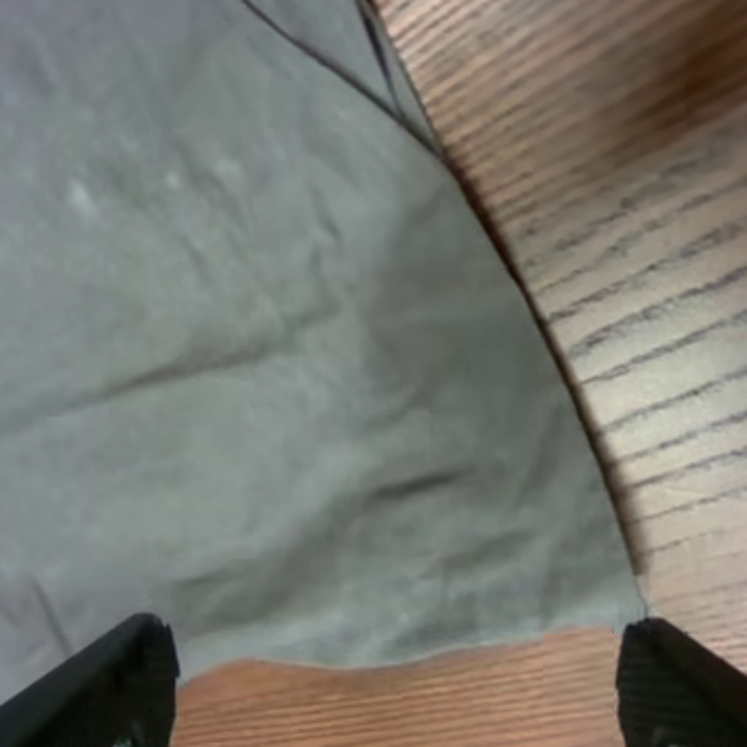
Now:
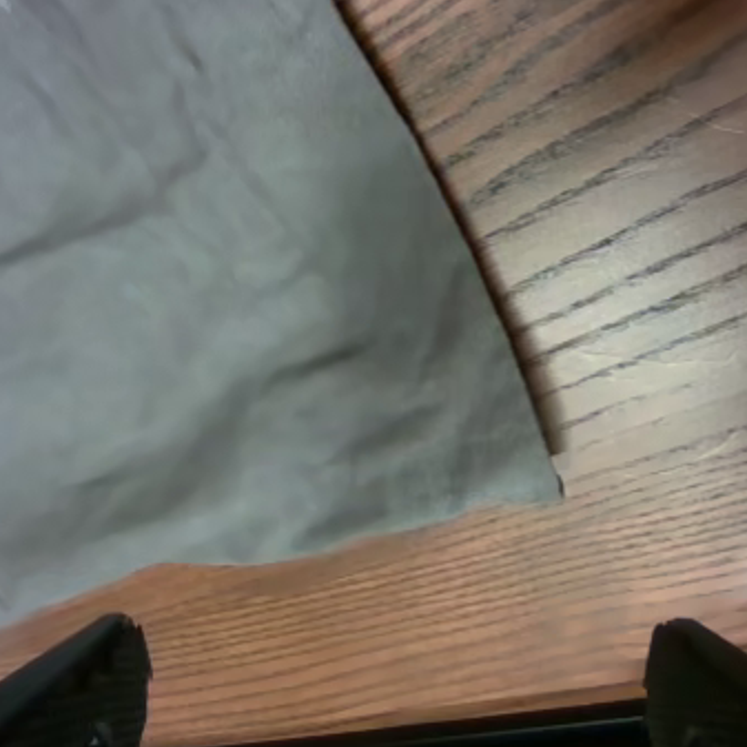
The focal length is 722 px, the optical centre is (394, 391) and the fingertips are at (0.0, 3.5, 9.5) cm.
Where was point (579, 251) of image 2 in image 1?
[668, 399]
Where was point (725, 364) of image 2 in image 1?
out of view
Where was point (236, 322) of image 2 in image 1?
[345, 446]
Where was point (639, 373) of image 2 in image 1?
[720, 509]
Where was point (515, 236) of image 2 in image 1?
[609, 383]
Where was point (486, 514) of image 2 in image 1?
[565, 630]
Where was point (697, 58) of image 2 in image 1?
out of view
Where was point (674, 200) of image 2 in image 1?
out of view
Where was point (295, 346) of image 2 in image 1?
[398, 469]
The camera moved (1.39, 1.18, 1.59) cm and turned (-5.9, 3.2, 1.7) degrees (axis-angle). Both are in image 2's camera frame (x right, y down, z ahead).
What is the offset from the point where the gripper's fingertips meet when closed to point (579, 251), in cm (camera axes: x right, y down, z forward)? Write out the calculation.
Same point in image 1: (668, 399)
Lens distortion: small
Without the rotation = (668, 399) rotated by (5.9, -3.2, -1.7) degrees = (623, 318)
Parallax in y = 318 − 251 = 67 px
Pixels from centre = 318 − 391 = -73 px
Depth = (focal length × move down − pixels from centre × move ahead) ÷ parallax = (722 × 1.18 − (-73) × 1.59) ÷ 67 = (851.96 − (-116.07)) ÷ 67 = 968.03 ÷ 67 = 14.4 cm
Right of the camera = (x − centre x) × depth ÷ focal length = (579 − 394) × 14.4 ÷ 722 = 3.7 cm
Down from the camera = (y − centre y) × depth ÷ focal length = (251 − 391) × 14.4 ÷ 722 = -2.8 cm
From the fingertips = (right, down, depth) − fingertips = (3.7, -2.8, 14.4) − (0.0, 3.5, 9.5) = (3.7, -6.3, 4.9) cm
Would the fingertips close on that exact spot? no
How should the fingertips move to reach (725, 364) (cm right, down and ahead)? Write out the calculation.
Same point in image 1: out of view, so can't triangulate
Depth ≈ 14.9 cm
Right of the camera = (x − centre x) × depth ÷ focal length = (725 − 394) × 14.9 ÷ 722 = 6.8 cm
Down from the camera = (y − centre y) × depth ÷ focal length = (364 − 391) × 14.9 ÷ 722 = -0.6 cm
From the fingertips = (right, down, depth) − fingertips = (6.8, -0.6, 14.9) − (0.0, 3.5, 9.5) = (6.8, -4.1, 5.4) cm
Would the fingertips close on that exact spot? no
